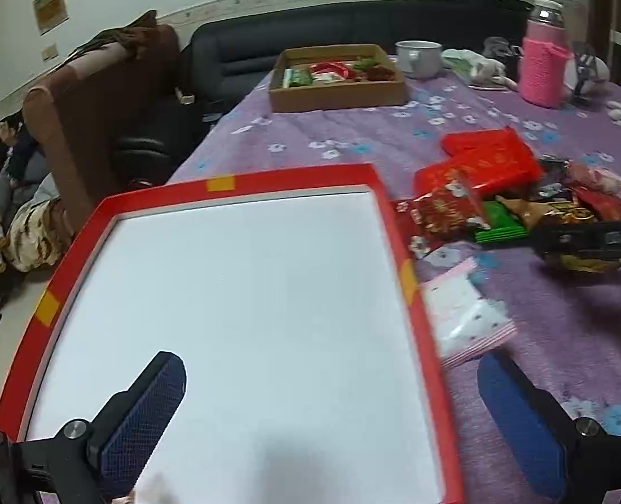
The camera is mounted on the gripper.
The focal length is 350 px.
Operator: I'd like the distance from the camera to the white mug at 419,54.
[A] 14 in [B] 20 in
Robot: B
Operator: What is the distance between the cardboard box at 337,94 and the pink-sleeved flask at 543,63, measured point to point?
[A] 5 in [B] 13 in [C] 8 in
Robot: B
Operator: Of the cardboard box at 337,94 and the spot at 130,267, which lies nearer to the camera?
[A] the spot at 130,267 [B] the cardboard box at 337,94
Robot: A
Operator: Depth estimate for the red-rimmed tray at 393,243, please.
[A] 2 in [B] 4 in [C] 1 in [D] 9 in
Robot: D
Operator: Compare the depth of the spot at 431,257 and the spot at 570,129. Which is farther?
[A] the spot at 570,129 [B] the spot at 431,257
Robot: A
Operator: Give me the depth of the pink-sleeved flask at 543,63.
[A] 156 in [B] 15 in [C] 72 in [D] 33 in
Robot: B
